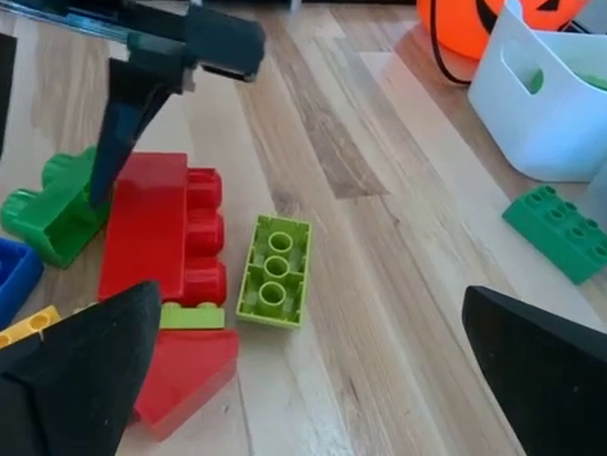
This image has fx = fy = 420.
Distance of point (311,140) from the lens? 0.319 m
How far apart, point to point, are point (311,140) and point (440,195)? 0.103 m
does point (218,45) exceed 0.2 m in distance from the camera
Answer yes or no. No
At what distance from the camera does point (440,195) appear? 0.306 m
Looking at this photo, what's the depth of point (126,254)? 0.193 m
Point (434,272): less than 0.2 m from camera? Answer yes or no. No
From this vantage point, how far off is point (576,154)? 0.310 m
